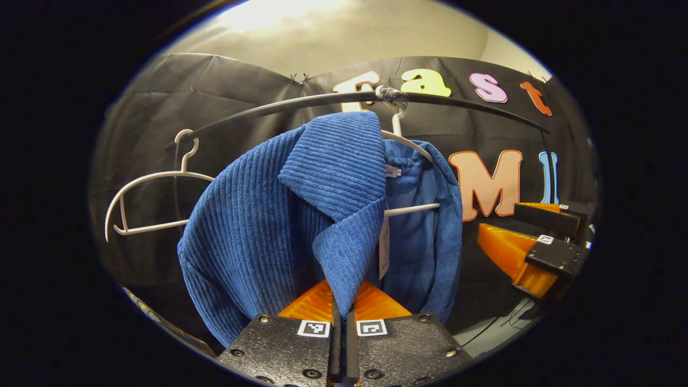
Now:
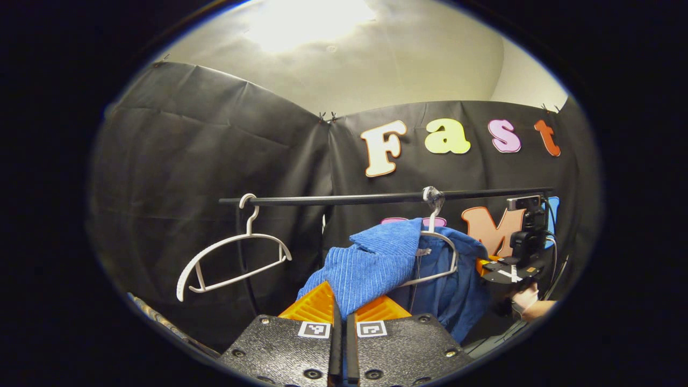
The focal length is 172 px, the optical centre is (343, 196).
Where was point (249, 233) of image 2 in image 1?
[183, 170]
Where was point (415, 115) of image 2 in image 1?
[389, 68]
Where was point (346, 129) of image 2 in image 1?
[318, 86]
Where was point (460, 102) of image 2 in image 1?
[438, 58]
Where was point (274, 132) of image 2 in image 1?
[239, 92]
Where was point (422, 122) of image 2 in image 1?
[397, 73]
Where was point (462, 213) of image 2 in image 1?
[449, 157]
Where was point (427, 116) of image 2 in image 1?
[402, 68]
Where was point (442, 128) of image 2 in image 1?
[418, 76]
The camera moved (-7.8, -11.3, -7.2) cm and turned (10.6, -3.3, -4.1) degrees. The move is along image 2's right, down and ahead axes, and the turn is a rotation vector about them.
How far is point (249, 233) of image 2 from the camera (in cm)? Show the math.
Match in image 1: (183, 170)
Lens distortion: too large to triangulate
Depth ~ 29.8 cm
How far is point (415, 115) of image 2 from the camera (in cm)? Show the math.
Match in image 1: (389, 68)
Lens distortion: too large to triangulate
Depth ~ 86.5 cm
